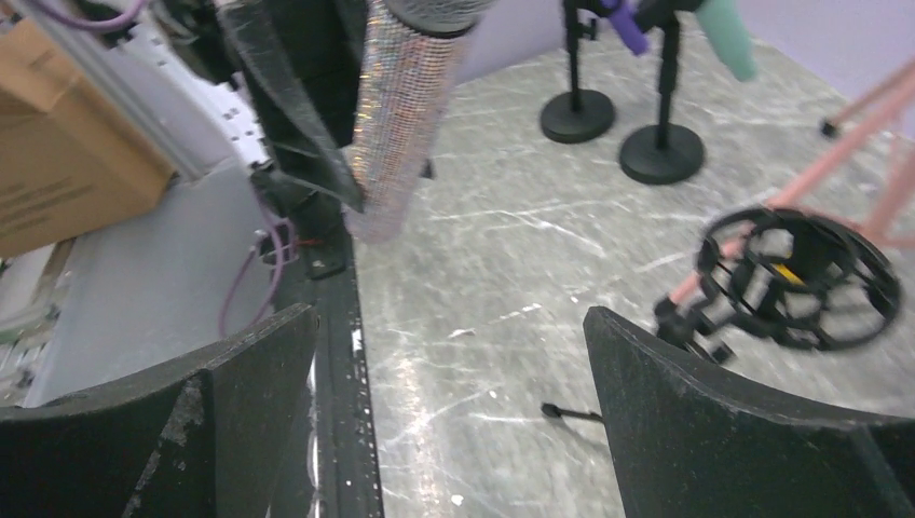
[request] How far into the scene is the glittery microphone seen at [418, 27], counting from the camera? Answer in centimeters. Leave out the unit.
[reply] 15.9
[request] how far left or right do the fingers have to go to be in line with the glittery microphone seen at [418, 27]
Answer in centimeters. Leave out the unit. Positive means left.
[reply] 1.1
